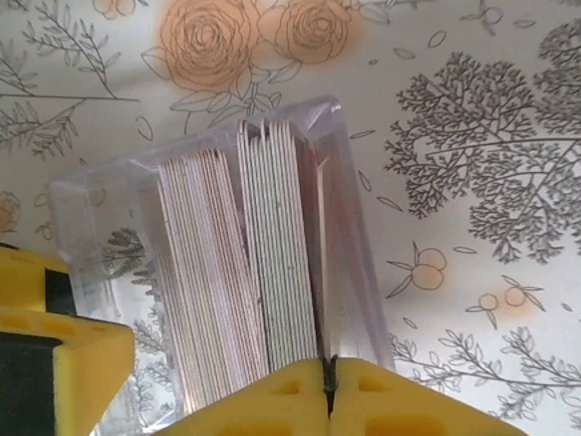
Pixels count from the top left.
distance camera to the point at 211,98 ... 20.0 centimetres
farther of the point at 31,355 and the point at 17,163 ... The point at 17,163
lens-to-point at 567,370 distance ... 17.4 centimetres
